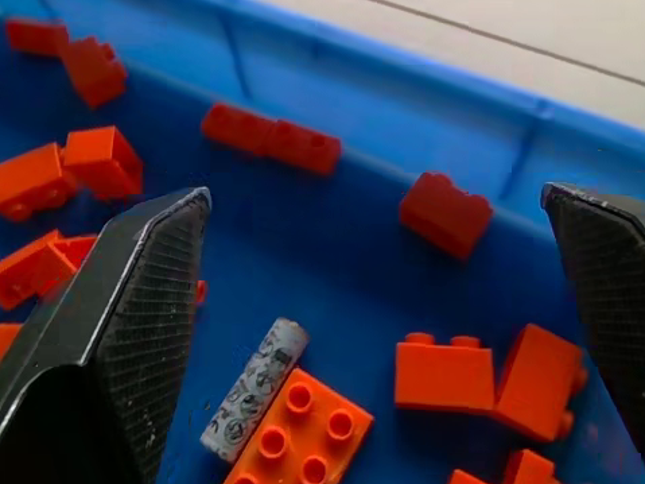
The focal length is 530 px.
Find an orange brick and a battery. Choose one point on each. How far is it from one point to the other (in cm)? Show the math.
Orange brick: at (304, 442), depth: about 16.5 cm
Battery: at (226, 434), depth: about 16.7 cm
Offset across the image: about 2.5 cm
Depth offset = 16.7 - 16.5 = 0.2 cm
Total distance = sqrt(offset across the image^2 + depth offset^2) = sqrt(2.5^2 + 0.2^2) = 2.5 cm
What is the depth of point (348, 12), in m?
0.263
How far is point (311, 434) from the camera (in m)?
0.166
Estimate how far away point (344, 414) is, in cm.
16.6
